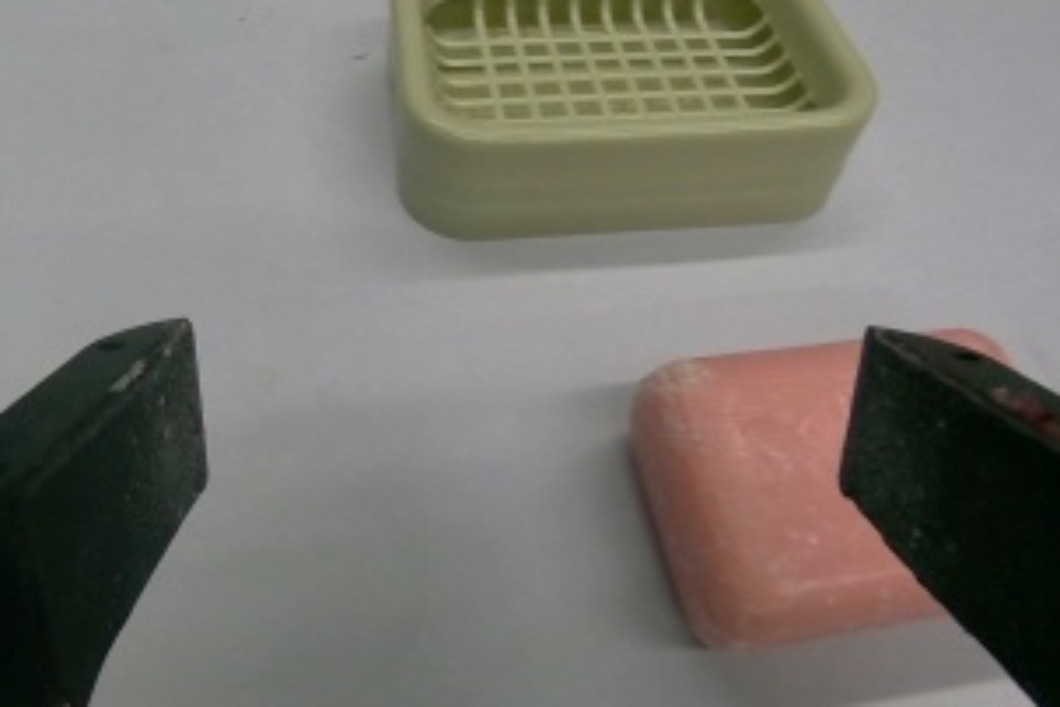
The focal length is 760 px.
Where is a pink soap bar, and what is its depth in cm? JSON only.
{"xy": [785, 568], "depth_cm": 12.5}
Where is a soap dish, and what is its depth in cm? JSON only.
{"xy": [634, 89], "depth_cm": 21.2}
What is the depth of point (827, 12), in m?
0.209
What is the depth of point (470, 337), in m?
0.183
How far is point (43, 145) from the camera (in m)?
0.214
